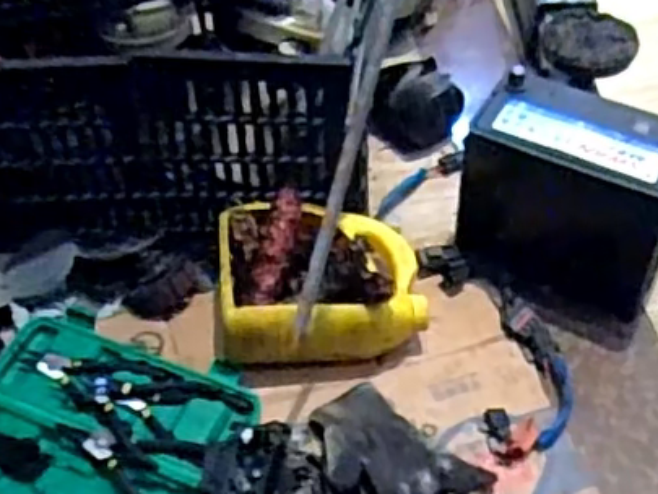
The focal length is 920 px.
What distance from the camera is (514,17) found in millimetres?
1493

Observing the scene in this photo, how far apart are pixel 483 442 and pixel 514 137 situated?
325mm

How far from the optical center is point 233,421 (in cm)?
96.2

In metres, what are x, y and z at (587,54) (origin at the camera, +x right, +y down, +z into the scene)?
(0.339, -0.252, 1.190)

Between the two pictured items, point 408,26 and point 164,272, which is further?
point 408,26

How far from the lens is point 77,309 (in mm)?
1067

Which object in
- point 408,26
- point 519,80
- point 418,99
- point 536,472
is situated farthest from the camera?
point 408,26

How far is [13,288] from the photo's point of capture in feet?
3.585

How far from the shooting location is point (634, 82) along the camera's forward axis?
143.2 cm

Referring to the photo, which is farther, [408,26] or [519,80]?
[408,26]

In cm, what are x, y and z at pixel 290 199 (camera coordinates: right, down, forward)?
(-4.3, -5.3, 101.6)

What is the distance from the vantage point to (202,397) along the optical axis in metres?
0.983

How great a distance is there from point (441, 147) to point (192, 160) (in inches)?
14.49

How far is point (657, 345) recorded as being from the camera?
1.039m

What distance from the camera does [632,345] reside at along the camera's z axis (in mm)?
1035

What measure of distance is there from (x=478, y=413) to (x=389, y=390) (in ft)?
0.320

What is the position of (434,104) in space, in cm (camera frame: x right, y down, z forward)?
(14.6, -19.6, 126.1)

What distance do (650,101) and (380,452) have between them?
2.548 feet

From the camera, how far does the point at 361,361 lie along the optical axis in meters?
1.029

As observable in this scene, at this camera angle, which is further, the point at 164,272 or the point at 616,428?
the point at 164,272

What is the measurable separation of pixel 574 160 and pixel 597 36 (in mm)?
308

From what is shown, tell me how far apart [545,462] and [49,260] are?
620 mm

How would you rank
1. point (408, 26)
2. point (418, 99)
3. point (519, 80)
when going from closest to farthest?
point (519, 80) < point (418, 99) < point (408, 26)
